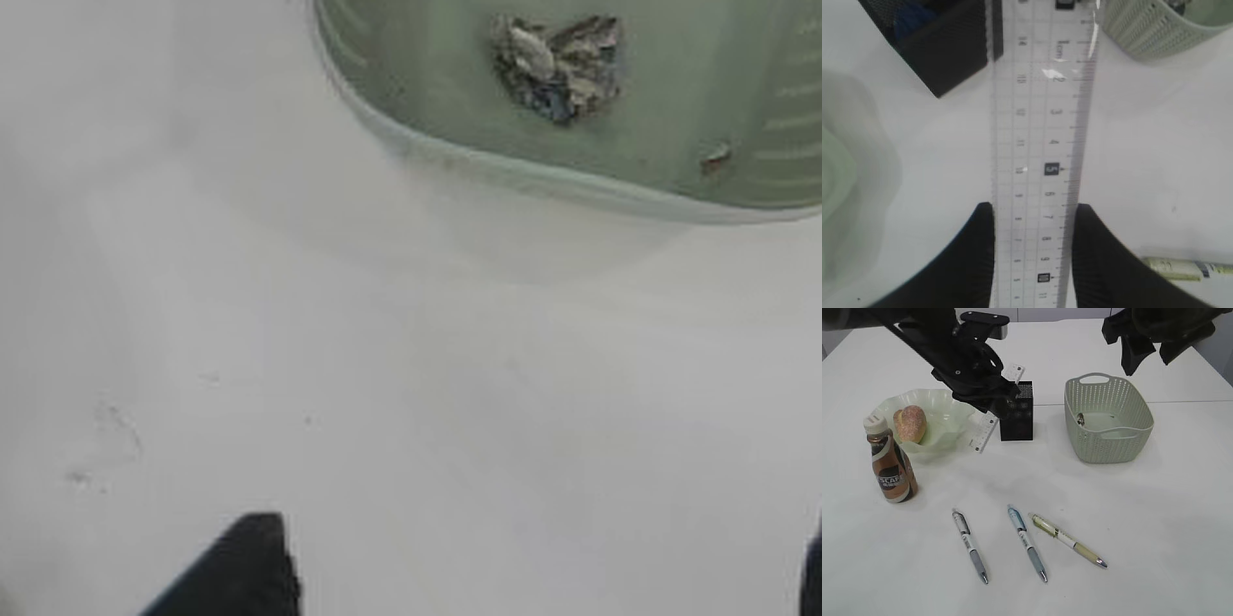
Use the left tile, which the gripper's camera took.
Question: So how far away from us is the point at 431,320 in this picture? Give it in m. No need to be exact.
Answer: 0.38

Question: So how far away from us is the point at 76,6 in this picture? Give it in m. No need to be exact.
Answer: 0.38

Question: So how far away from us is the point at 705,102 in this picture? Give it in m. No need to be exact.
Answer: 0.39

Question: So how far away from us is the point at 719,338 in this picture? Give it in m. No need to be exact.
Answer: 0.38

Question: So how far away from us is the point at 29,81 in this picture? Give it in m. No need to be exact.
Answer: 0.38

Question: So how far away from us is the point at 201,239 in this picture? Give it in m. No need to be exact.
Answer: 0.38

